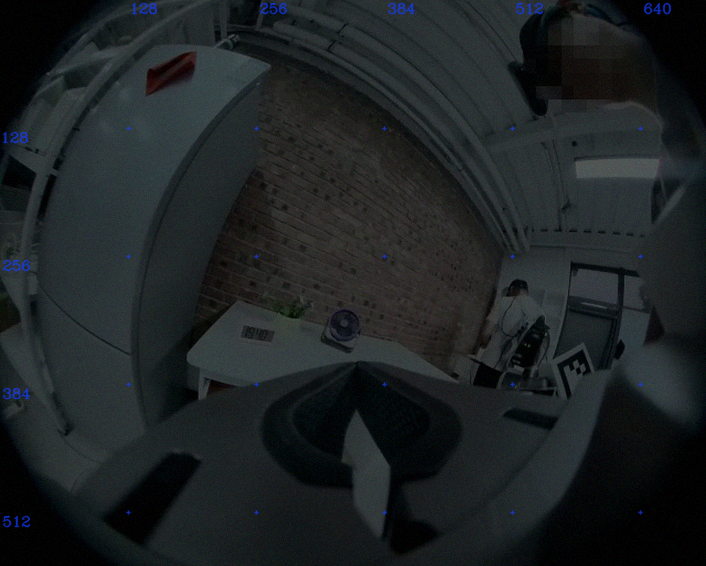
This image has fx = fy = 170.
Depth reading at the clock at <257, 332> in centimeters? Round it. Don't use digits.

forty-eight centimetres

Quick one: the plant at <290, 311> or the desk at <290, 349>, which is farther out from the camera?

the plant

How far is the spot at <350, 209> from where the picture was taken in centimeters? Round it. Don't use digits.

one hundred one centimetres

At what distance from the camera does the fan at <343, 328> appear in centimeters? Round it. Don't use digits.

seventy-four centimetres

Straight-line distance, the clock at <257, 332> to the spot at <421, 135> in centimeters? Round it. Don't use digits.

one hundred ninety-one centimetres

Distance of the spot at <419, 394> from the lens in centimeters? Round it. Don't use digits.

six centimetres

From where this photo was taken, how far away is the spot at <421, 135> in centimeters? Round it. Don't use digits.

one hundred eighteen centimetres

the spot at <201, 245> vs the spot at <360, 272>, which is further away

the spot at <360, 272>

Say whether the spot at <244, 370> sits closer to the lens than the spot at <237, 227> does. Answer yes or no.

yes

